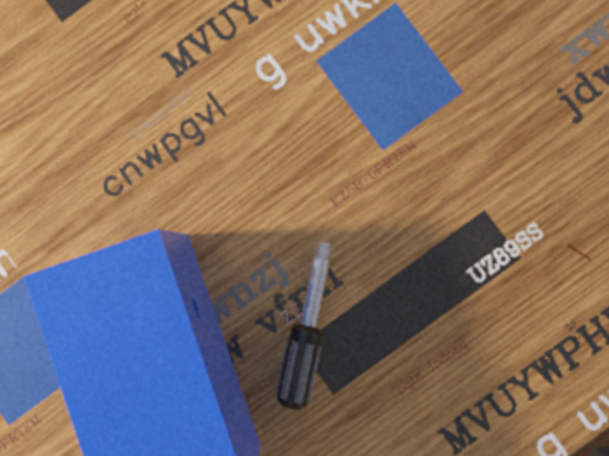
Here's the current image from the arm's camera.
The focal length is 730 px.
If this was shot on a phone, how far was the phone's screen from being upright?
approximately 88°
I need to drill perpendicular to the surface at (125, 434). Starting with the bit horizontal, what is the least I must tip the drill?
approximately 90°
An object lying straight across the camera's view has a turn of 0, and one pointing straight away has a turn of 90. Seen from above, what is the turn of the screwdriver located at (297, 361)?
approximately 78°
